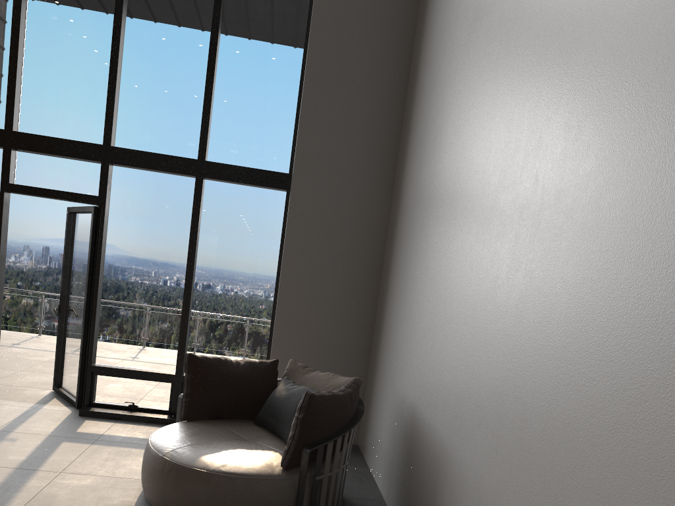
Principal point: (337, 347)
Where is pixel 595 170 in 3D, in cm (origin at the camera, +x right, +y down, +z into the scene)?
(85, -58, 189)

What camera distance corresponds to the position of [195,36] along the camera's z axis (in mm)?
5356

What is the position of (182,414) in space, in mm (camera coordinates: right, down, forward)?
(-1143, 502, 4266)

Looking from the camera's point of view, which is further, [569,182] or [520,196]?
[520,196]

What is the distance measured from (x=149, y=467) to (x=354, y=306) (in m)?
2.62

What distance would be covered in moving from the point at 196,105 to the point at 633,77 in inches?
179

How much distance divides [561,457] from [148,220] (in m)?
4.69

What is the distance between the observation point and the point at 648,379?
1.51 m

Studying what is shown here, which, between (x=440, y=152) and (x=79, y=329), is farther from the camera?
(x=79, y=329)

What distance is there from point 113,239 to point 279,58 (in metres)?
2.33

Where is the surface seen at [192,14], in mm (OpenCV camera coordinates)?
(-1342, -3075, 5329)

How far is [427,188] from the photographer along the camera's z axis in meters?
4.14

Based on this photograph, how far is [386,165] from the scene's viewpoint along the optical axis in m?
5.41

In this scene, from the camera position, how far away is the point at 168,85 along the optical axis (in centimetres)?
538

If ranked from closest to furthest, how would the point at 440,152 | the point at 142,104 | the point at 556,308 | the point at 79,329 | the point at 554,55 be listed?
1. the point at 556,308
2. the point at 554,55
3. the point at 440,152
4. the point at 142,104
5. the point at 79,329

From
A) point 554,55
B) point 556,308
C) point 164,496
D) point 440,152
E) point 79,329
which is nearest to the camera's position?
point 556,308

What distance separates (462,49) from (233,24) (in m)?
2.70

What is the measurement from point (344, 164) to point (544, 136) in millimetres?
3269

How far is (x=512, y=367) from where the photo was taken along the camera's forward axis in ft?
7.70

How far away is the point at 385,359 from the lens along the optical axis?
16.0 ft

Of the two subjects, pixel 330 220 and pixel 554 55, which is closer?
pixel 554 55

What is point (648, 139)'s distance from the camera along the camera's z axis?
1629 millimetres

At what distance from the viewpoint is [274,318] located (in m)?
5.64
